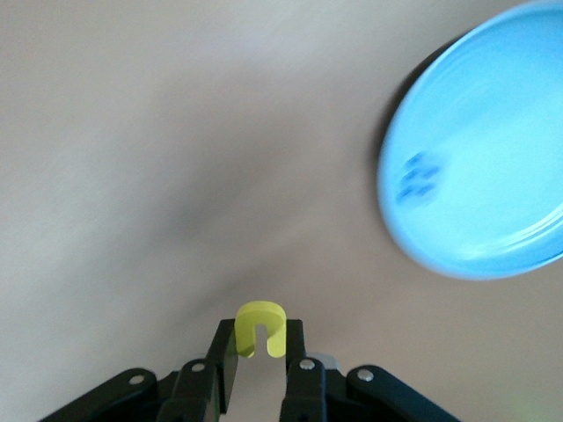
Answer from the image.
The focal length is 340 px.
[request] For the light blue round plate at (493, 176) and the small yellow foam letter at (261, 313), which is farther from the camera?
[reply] The light blue round plate
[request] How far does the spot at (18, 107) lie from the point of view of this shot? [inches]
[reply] 9.4 in
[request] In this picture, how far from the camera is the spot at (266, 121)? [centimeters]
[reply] 24.9 cm
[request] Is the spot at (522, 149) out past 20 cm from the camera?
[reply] Yes
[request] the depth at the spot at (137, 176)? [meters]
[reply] 0.261 m
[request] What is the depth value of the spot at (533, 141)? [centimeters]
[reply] 25.7 cm
